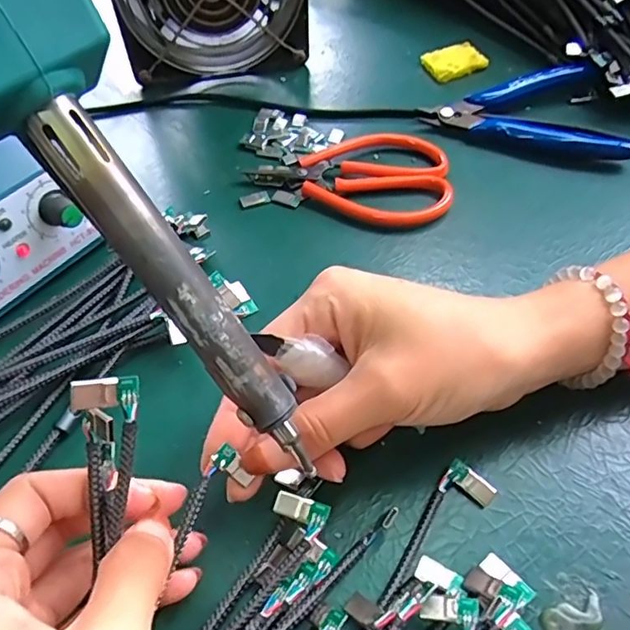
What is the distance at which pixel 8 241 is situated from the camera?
0.257m

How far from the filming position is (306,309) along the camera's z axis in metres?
0.199

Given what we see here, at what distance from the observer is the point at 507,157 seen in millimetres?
330

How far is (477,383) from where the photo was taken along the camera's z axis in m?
0.187

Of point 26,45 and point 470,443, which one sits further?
point 470,443

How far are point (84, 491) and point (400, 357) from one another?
110 mm

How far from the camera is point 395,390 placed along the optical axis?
185 millimetres

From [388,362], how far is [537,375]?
5.5 centimetres

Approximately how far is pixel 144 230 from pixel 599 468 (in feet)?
0.649

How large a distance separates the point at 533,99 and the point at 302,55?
15.5 centimetres

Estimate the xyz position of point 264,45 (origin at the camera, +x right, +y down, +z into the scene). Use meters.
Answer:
(-0.033, -0.179, 0.375)

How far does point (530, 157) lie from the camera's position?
1.085 ft

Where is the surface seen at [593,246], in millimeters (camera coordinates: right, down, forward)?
(146, -36, 294)

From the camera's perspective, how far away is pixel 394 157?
339mm

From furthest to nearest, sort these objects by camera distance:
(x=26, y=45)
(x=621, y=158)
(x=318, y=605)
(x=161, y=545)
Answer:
(x=621, y=158) → (x=318, y=605) → (x=161, y=545) → (x=26, y=45)

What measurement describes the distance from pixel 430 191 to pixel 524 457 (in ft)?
0.508

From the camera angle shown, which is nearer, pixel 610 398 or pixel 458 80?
pixel 610 398

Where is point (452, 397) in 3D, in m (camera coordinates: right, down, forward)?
(0.046, 0.027, 0.188)

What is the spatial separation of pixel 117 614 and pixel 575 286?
0.604 ft

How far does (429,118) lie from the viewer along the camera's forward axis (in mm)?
350

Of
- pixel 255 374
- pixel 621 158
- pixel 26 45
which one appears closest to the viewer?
pixel 26 45

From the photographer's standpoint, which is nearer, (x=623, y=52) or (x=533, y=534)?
(x=533, y=534)

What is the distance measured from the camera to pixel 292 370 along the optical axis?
200 millimetres
